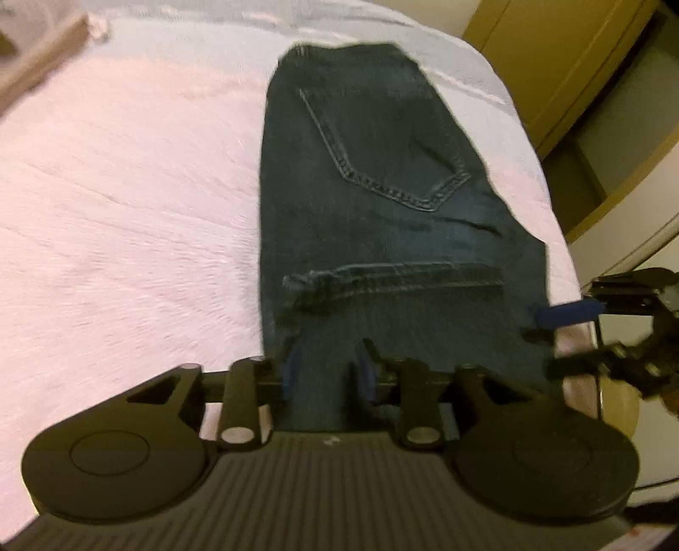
[request] Which one is deeper in the image, pixel 106,486 or pixel 422,446? Reply in plain English.
[reply] The more distant is pixel 422,446.
[request] the depth at pixel 331,482? Report lengths in mm. Reply in plain English.
[reply] 54 millimeters.
[request] how far is it pixel 492,493 to pixel 545,507
Report lengths in mm. Reply in plain English.
[reply] Around 12 millimeters, point to point.
[request] How far is pixel 433,510 from me, looking through this camera? Report lengths in mm. Reply in plain English.
[reply] It's 46 millimeters away.
